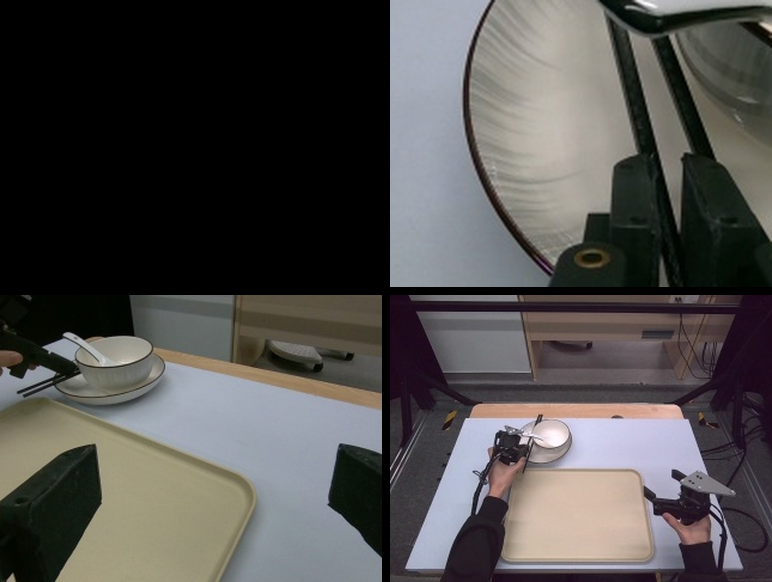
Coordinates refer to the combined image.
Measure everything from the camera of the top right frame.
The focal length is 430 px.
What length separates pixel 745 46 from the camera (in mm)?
84

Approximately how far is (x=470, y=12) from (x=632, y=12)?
15.3cm

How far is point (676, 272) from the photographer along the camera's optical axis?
0.279 feet

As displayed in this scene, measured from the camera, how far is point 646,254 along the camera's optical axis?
7.2cm

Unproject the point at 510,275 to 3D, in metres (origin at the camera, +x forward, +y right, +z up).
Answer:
(0.136, -0.022, -0.042)

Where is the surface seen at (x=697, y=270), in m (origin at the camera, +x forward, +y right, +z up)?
(0.077, 0.022, -0.024)

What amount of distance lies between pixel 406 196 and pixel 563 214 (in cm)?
6.1

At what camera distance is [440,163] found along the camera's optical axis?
6.31 inches

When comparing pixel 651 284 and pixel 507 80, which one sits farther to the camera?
pixel 507 80

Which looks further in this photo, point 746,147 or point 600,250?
point 746,147

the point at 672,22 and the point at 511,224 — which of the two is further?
the point at 511,224

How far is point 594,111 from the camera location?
15.4 cm

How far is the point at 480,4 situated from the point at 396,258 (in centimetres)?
11.6

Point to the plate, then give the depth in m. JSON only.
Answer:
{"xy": [529, 187], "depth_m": 0.128}

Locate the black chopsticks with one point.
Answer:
[638, 115]

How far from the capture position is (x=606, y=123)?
15.2 cm

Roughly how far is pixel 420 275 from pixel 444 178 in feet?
0.11

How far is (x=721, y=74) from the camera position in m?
0.10

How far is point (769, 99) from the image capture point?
8.9cm
